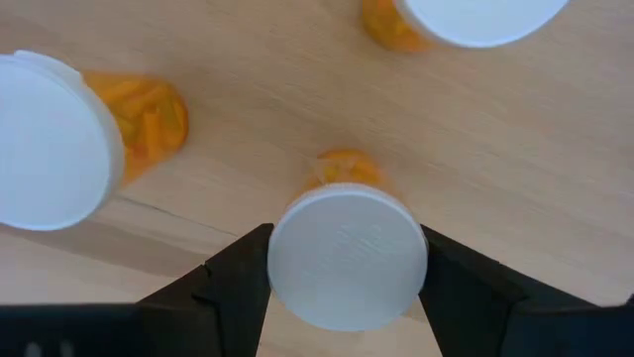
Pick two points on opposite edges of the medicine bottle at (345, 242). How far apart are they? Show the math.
Physical size ≈ 4.4 cm
Opposite edges: (287, 207), (420, 289)
Size in pixels = sqrt((420 - 287)^2 + (289 - 207)^2) = 156 px
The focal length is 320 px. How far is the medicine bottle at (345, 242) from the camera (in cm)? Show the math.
Depth = focal length * physical size / size in pixels = 320 * 4.4 / 156 = 9.0 cm
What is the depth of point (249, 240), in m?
0.089
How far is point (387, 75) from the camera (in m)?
0.141
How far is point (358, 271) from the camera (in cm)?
8.9
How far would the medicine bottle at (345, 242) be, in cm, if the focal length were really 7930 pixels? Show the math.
Depth = focal length * physical size / size in pixels = 7930 * 4.4 / 156 = 223.7 cm
